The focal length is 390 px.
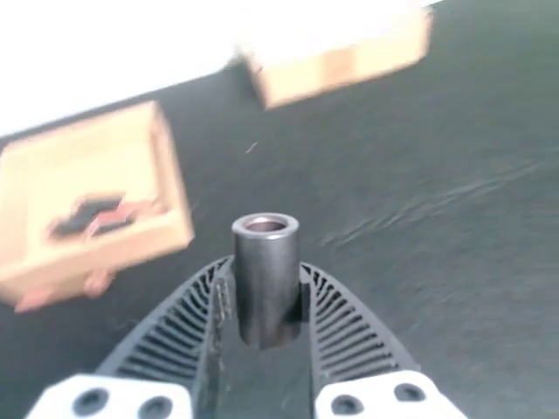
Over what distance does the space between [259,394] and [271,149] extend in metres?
0.225

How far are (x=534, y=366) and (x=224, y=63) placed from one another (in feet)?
1.440

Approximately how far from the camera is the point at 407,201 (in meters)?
0.337

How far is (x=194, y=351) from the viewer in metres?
0.087

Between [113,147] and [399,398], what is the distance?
16.34 inches

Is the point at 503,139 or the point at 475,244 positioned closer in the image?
the point at 475,244

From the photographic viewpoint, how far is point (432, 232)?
316 millimetres

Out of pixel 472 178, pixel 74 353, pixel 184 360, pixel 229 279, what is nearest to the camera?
pixel 184 360

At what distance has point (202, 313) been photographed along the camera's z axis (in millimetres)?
100

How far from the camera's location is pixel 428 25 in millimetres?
481

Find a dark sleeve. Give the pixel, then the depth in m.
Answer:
(265, 291), 0.112 m

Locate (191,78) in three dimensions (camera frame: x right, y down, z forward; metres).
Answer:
(-0.118, -0.161, 0.481)

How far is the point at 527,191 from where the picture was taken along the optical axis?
0.328 metres

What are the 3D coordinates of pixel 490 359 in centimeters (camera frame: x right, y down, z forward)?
(13.1, 9.7, 25.6)

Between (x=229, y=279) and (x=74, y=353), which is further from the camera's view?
(x=74, y=353)

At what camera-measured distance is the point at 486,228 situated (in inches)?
12.32

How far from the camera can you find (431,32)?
0.471 metres

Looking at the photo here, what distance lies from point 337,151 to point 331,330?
0.988ft
